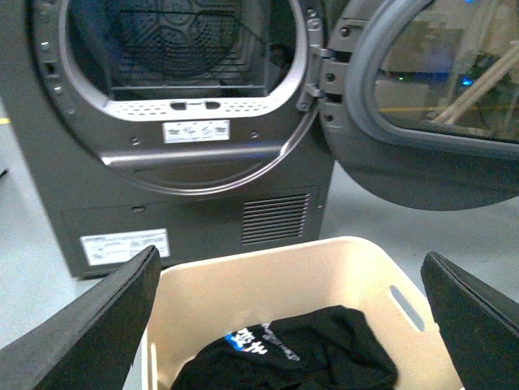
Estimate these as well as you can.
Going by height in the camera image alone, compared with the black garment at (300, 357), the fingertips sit higher.
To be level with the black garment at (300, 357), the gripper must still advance 20.8 cm.
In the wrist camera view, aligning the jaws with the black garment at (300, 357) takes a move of 4.9 cm to the right and 36.0 cm down.
